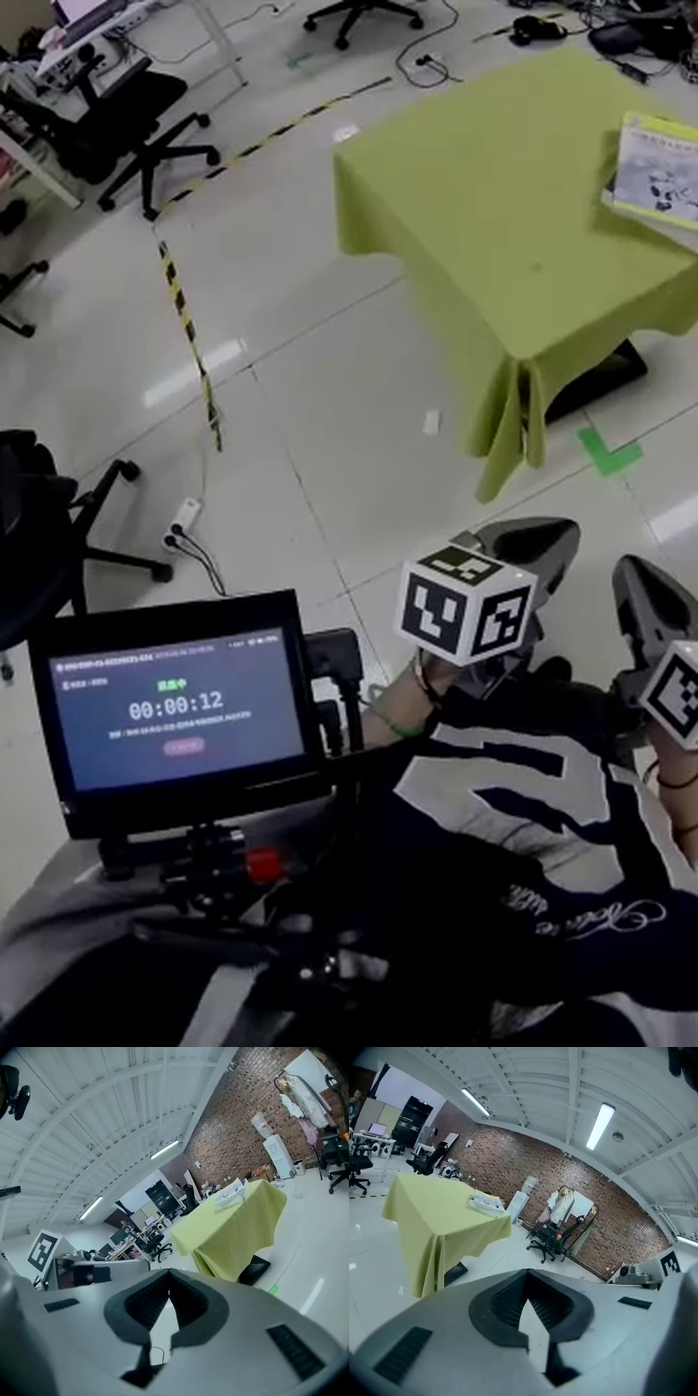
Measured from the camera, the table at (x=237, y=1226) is 0.47 metres away.
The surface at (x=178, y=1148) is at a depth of 4.14 metres.
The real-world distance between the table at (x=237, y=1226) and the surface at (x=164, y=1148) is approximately 3.67 metres.
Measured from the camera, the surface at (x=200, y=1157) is 3.70 metres away.
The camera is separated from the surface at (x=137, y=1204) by 5.37 metres.
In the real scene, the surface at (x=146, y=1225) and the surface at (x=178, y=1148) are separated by 3.74 metres, point to point.
